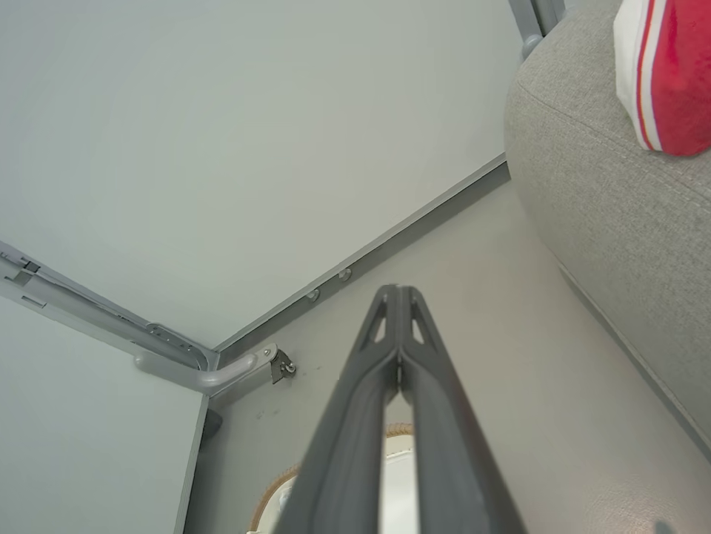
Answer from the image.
Is the distance from the camera to the point at (531, 512) greater than the distance to the point at (58, 378)?
Nope
Which one is less deep in the scene, the point at (389, 76) or the point at (540, 146)? Use a full sentence.
Weighing the point at (389, 76) against the point at (540, 146) for camera distance, the nearer is the point at (540, 146).
does the point at (19, 355) exceed 10 inches in distance from the camera
Yep
Is the point at (526, 110) farther from the camera than the point at (182, 73), or is it the other way around? Use a full sentence.
Depth comparison of the point at (526, 110) and the point at (182, 73): the farther is the point at (182, 73).
